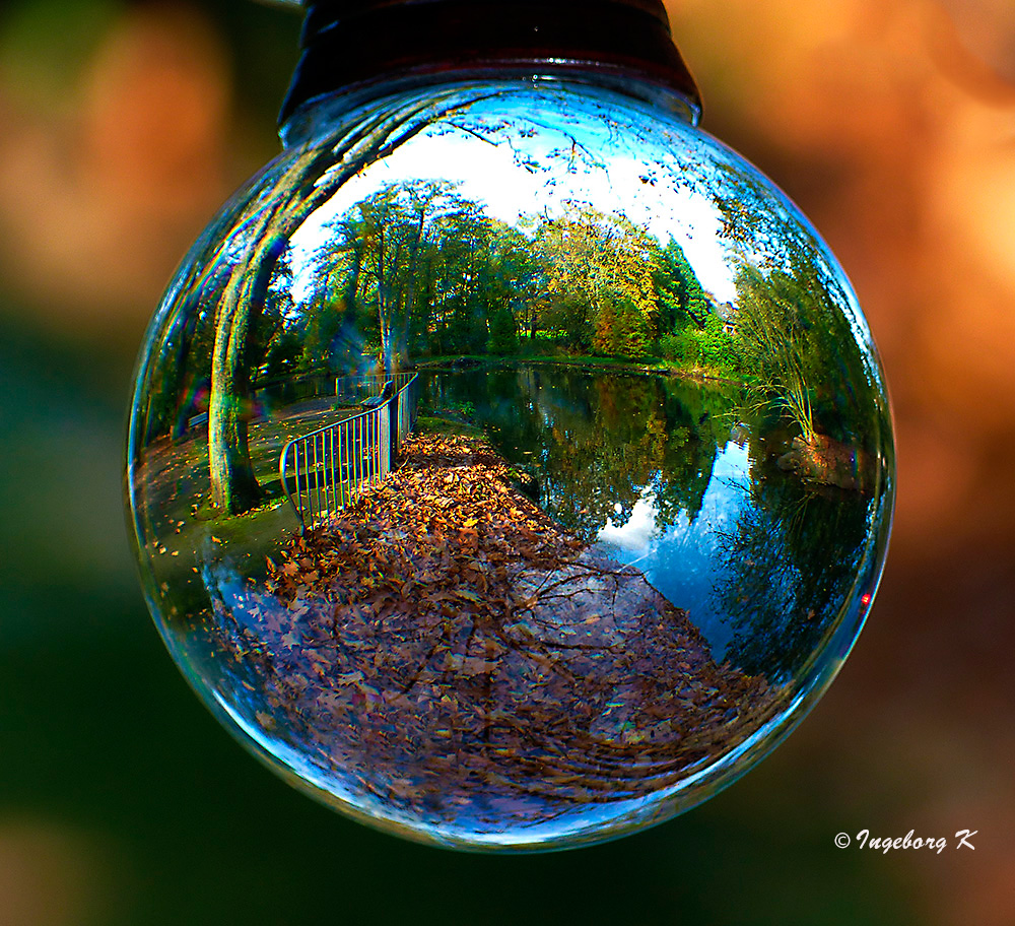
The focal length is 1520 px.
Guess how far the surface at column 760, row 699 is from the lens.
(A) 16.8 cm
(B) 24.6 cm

(A) 16.8 cm

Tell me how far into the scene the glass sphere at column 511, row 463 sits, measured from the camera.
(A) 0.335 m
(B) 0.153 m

(B) 0.153 m

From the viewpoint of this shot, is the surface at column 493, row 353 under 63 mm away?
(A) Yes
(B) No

(B) No

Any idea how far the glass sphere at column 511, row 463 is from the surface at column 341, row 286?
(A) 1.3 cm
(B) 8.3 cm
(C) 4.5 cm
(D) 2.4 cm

(D) 2.4 cm

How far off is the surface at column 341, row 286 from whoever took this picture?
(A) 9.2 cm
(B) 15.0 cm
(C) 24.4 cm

(B) 15.0 cm

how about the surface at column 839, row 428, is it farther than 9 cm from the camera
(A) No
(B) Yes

(B) Yes

